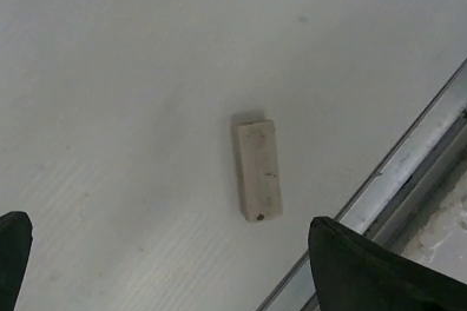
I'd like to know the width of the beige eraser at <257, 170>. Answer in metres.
0.021 m.
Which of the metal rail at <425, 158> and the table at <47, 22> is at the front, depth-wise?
The table.
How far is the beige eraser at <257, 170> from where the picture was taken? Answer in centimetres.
24.6 cm.
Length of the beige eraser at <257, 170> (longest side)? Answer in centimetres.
5.5 cm.
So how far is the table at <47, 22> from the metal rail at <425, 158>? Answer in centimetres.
23.2 cm.
